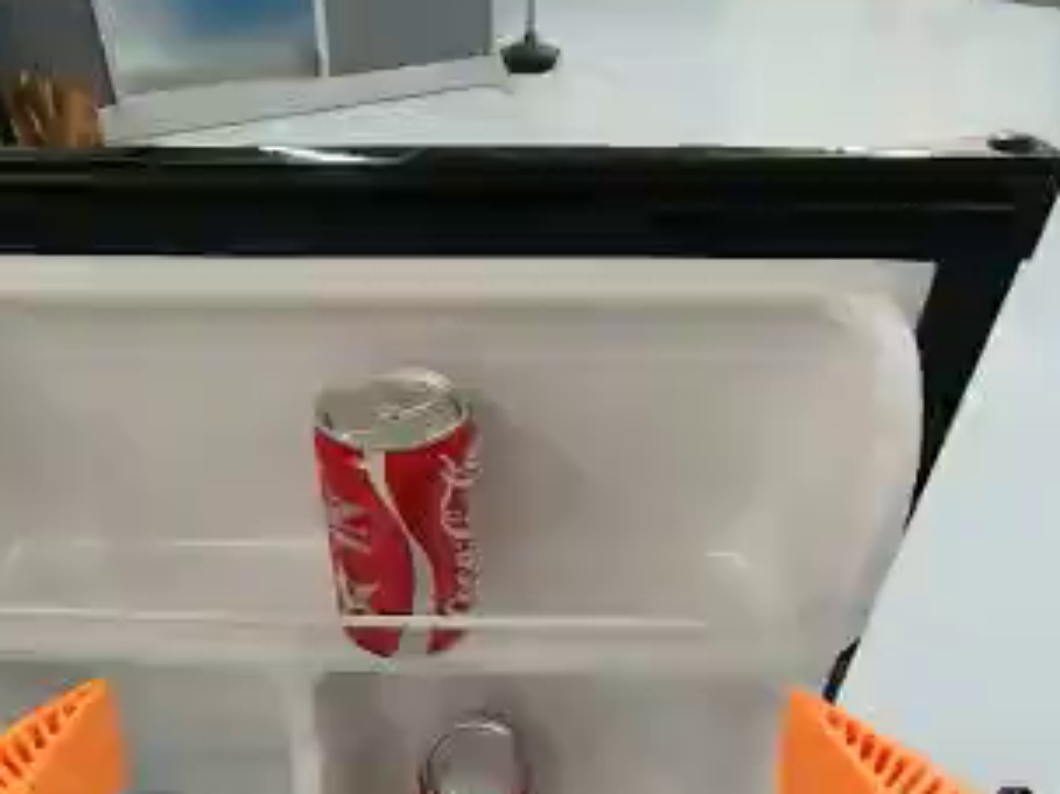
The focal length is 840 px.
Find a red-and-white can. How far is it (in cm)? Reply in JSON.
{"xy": [400, 463], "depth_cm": 27.6}
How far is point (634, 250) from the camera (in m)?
0.287
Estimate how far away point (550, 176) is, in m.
0.275
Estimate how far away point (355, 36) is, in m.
3.543
